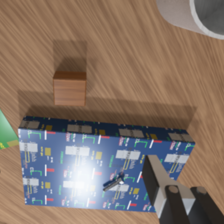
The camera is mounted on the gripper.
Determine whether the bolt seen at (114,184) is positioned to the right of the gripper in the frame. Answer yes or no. yes
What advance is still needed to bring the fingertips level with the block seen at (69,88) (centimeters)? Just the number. 11.3
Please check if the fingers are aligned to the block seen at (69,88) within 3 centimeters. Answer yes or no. yes
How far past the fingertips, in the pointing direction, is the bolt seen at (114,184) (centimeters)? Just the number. 10.5
